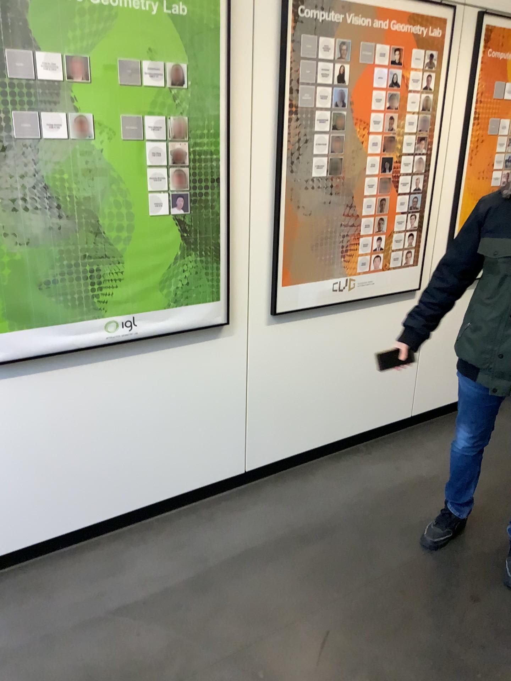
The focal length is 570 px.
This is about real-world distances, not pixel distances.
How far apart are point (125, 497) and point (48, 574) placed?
1.31 feet

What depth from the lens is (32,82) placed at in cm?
170

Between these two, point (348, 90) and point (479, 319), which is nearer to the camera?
point (479, 319)

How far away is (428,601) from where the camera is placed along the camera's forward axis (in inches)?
81.1

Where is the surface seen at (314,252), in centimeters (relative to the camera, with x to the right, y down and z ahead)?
(26, -35, 249)

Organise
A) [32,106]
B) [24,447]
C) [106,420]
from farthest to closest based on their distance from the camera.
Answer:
[106,420] → [24,447] → [32,106]

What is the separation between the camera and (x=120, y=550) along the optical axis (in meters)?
2.26

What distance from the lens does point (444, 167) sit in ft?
9.06

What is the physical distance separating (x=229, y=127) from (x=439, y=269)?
3.08 feet

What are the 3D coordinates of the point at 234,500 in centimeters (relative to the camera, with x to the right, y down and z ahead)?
(-9, 76, 259)

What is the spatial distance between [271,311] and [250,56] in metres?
1.01

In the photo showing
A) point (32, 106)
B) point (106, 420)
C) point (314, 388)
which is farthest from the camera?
point (314, 388)

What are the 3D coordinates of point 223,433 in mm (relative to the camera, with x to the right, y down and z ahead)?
(-138, 451, 2543)

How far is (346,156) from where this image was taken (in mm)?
2430

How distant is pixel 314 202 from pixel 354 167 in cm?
26

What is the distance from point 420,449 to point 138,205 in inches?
79.0

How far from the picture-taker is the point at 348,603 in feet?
6.68

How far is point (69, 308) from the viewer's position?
6.45 feet

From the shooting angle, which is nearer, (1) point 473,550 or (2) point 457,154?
(1) point 473,550

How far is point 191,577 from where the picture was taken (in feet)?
7.04

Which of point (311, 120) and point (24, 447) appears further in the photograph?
point (311, 120)

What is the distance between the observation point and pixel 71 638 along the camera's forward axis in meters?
1.87

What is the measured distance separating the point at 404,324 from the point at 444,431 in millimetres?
1362
